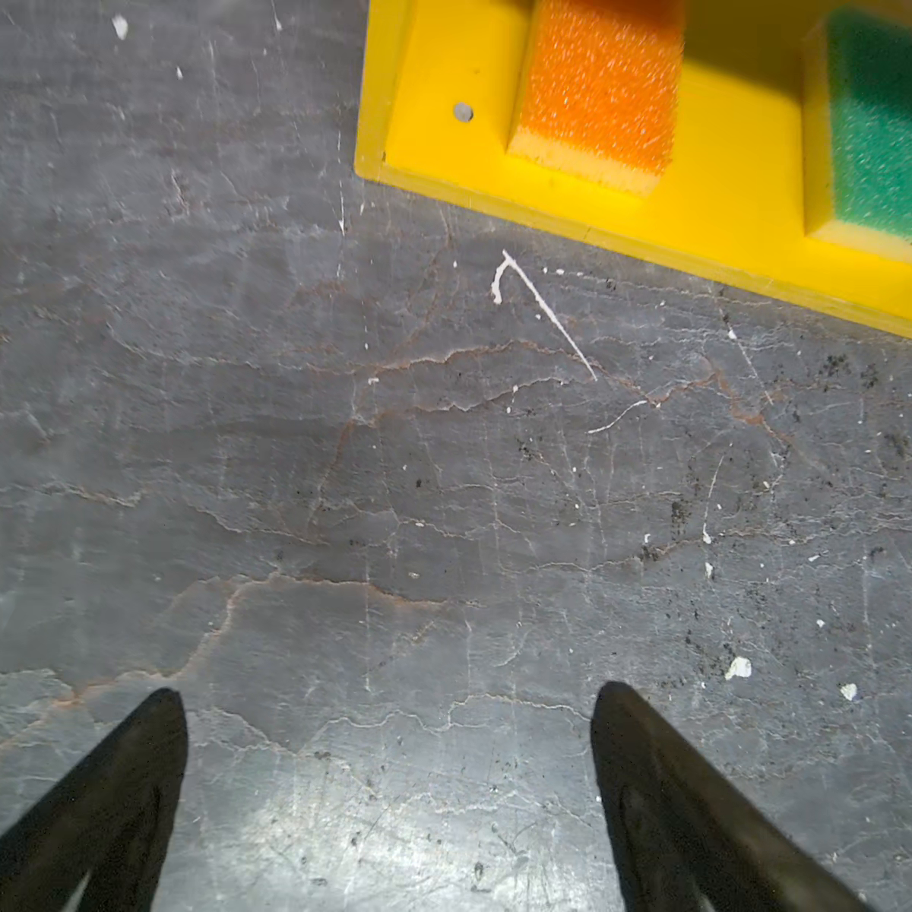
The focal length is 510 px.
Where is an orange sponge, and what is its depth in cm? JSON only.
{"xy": [599, 85], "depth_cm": 22.5}
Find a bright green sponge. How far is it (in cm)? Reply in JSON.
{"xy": [891, 127], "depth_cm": 24.3}
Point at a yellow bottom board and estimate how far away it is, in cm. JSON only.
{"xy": [728, 157], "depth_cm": 25.2}
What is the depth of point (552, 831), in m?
0.191
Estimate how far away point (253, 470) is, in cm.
20.3
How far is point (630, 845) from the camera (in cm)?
8.3
